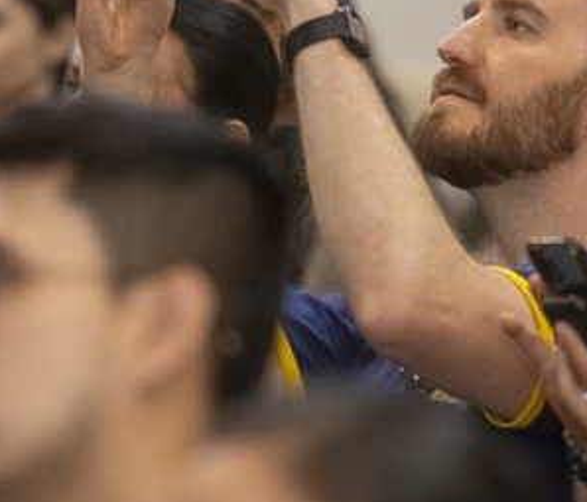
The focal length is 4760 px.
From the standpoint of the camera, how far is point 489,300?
395 cm

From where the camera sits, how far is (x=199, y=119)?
3165mm

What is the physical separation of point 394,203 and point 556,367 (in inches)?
11.1

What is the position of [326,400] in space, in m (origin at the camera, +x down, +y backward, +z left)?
(0.08, -2.51, -0.02)

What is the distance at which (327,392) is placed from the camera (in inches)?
100

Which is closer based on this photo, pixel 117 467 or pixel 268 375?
pixel 117 467

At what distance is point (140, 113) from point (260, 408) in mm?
551

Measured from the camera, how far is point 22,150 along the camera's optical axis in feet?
9.92

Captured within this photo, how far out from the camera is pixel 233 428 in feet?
8.23

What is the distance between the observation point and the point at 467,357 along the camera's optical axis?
393cm

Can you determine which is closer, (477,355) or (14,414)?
(14,414)

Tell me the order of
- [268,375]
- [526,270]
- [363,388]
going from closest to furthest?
[363,388] → [268,375] → [526,270]

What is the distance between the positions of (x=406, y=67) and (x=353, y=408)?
7.74 m

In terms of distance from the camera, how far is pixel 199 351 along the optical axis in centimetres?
294

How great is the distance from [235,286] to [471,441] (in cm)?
55

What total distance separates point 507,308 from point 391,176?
0.50 feet

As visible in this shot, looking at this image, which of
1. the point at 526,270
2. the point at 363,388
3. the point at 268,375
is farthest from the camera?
the point at 526,270

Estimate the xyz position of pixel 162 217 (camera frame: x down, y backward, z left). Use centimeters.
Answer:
(-2, -299, 8)

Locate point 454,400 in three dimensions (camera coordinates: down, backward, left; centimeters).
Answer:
(14, -442, -15)

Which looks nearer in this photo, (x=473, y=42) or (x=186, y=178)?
(x=186, y=178)

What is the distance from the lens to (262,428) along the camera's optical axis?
8.10ft

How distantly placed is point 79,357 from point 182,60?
6.32ft

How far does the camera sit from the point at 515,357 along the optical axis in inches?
156
